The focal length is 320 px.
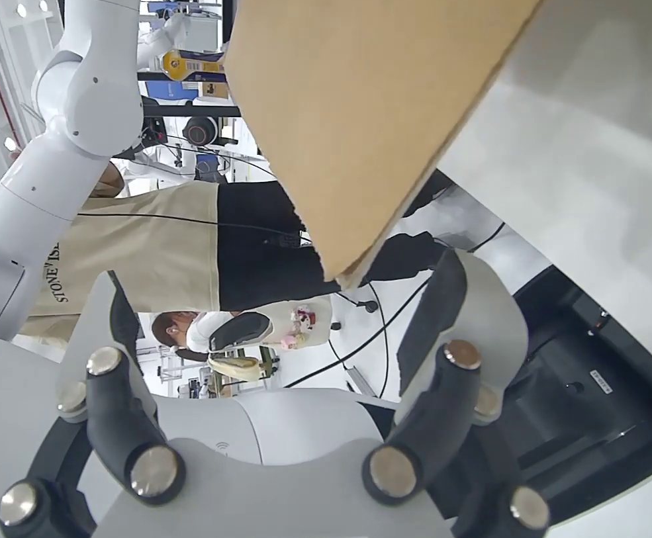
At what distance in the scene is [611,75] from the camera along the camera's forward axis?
0.18 meters

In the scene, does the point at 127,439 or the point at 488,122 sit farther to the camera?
the point at 488,122

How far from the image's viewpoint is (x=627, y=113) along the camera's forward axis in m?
0.18

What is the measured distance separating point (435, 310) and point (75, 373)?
0.10m

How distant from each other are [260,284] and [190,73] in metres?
0.53

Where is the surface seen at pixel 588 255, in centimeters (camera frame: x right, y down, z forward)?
(16.8, -0.8, 21.8)

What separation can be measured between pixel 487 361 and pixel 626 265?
0.18 m

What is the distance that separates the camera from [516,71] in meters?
0.24

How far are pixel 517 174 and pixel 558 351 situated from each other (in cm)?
52.1

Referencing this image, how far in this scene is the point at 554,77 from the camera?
0.21m

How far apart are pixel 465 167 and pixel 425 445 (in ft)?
0.93

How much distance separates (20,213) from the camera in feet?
1.06

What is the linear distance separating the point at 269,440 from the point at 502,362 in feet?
1.05

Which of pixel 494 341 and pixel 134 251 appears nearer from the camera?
pixel 494 341

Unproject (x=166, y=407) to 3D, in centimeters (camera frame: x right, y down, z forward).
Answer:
(-17.2, 15.2, 34.3)

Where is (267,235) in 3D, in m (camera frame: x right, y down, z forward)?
(-0.161, -0.079, 0.851)

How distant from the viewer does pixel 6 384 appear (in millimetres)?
237

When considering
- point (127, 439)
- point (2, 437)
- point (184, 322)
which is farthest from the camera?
point (184, 322)

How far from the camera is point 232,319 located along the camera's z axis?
1319mm

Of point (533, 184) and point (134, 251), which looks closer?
point (533, 184)

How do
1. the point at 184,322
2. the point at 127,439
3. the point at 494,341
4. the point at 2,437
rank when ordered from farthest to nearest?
the point at 184,322
the point at 2,437
the point at 494,341
the point at 127,439

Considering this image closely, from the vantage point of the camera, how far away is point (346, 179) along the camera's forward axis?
0.299 feet

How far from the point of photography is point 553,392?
0.64 m
